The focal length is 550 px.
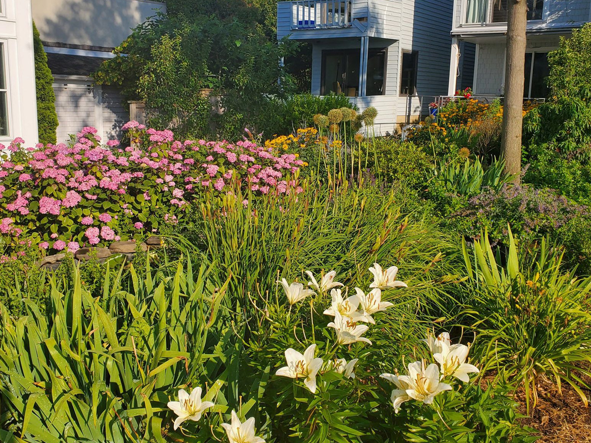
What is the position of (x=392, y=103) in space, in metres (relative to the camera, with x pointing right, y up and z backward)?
(3.57, 4.34, -20.25)

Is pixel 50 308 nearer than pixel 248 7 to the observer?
Yes

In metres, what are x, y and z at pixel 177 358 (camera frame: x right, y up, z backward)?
(-0.48, -0.56, -2.25)

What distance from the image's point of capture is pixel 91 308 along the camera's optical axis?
2707 mm

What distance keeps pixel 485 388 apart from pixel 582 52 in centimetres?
999

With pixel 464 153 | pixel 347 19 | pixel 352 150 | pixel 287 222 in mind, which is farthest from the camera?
pixel 347 19

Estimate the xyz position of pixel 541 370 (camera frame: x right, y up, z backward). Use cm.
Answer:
(140, -85, -315)

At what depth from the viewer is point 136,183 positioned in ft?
18.4

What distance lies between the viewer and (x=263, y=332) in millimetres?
2643

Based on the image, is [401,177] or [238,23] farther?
[238,23]

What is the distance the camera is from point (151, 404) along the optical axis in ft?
7.73

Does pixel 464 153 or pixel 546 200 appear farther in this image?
pixel 464 153

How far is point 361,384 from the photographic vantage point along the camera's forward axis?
2.31 metres

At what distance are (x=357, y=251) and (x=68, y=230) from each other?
2.89 metres

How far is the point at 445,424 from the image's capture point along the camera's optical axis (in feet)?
6.51

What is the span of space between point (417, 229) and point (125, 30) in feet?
65.1

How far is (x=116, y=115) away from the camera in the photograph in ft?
46.4

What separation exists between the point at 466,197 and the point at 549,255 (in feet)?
4.26

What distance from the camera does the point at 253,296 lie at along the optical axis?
10.6 ft

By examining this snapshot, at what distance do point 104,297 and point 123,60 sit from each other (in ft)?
37.6

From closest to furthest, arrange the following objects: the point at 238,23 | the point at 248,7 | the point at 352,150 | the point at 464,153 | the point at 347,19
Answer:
the point at 352,150, the point at 464,153, the point at 238,23, the point at 347,19, the point at 248,7

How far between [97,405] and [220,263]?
1.32m

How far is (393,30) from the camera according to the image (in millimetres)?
20079
